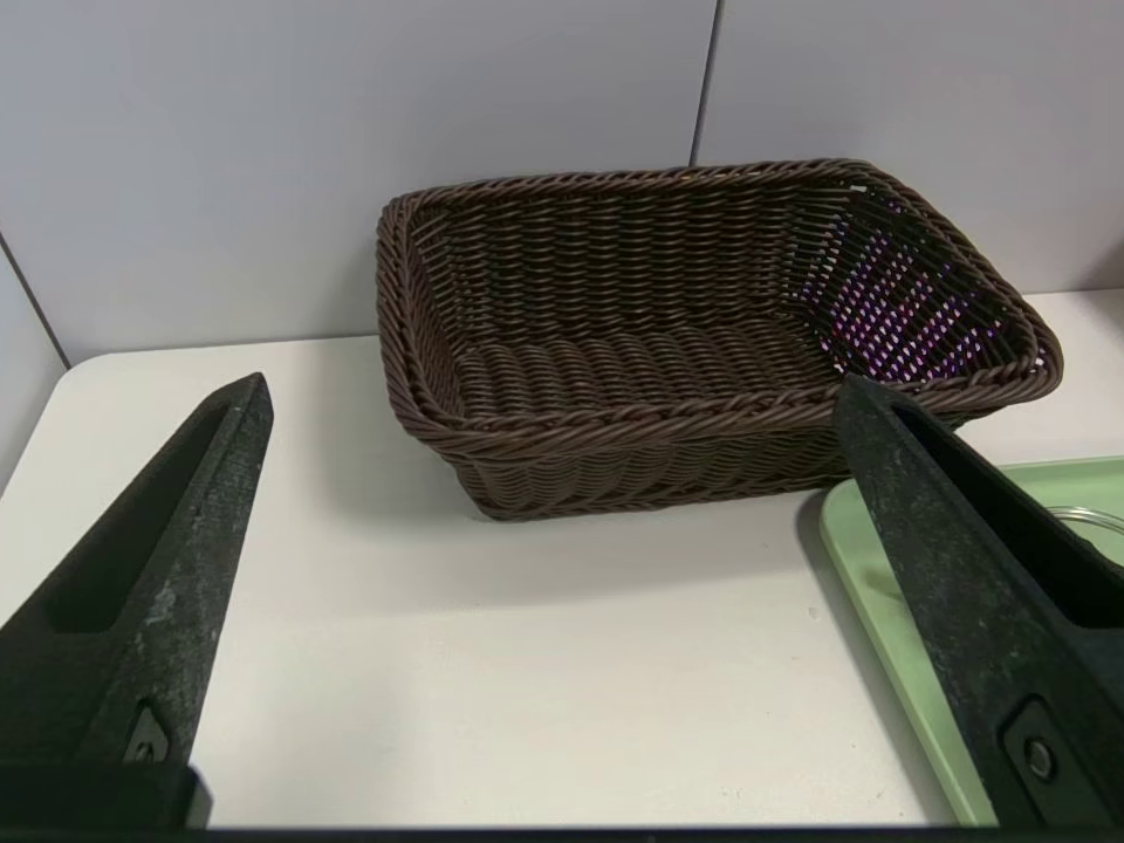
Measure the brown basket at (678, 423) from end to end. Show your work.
Real span ≈ 30.0 cm
Endpoints: (382, 361), (1028, 303)
Apparent span = √((1028 − 382)² + (361 − 303)²) = 649 px
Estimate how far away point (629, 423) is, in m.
0.300
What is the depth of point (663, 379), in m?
0.453
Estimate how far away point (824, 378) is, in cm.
44.8
